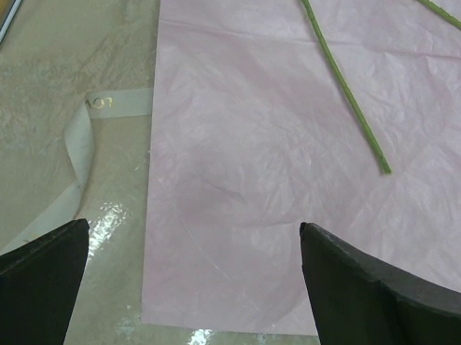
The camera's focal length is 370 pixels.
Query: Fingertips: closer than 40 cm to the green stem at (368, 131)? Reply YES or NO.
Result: YES
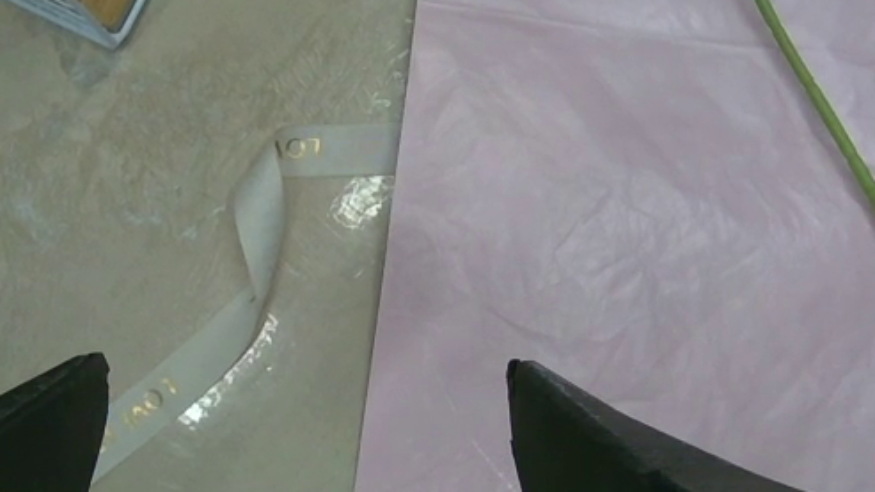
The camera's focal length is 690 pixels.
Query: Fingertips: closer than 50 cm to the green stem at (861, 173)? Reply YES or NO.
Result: YES
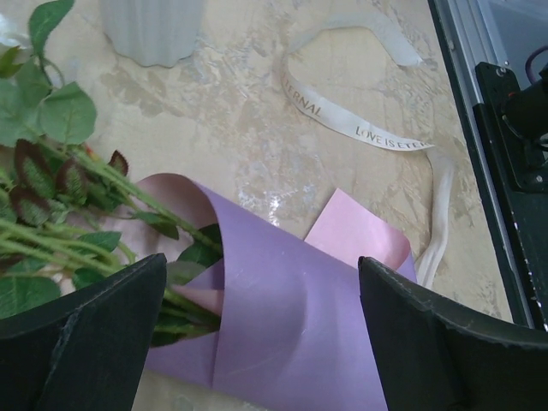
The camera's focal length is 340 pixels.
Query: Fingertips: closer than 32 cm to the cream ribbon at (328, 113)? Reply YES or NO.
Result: YES
